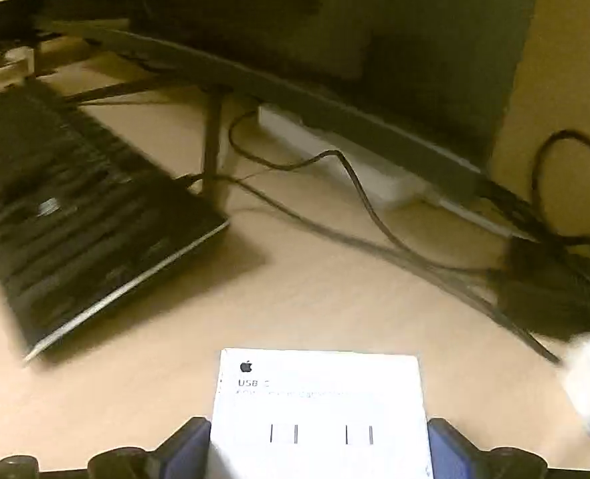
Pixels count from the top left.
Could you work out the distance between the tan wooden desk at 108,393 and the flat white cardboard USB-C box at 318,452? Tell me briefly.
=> My estimate is 15.7 cm.
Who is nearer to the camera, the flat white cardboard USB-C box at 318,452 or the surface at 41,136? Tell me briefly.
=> The flat white cardboard USB-C box at 318,452, by the look of it.
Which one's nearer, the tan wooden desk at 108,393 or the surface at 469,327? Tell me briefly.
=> Looks like the tan wooden desk at 108,393.
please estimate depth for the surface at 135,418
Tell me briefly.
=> That's 22.1 cm.
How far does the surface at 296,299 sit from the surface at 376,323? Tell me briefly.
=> Estimated: 5.0 cm.
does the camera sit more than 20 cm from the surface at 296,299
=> Yep.
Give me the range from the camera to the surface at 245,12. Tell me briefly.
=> Somewhere near 29.1 cm.
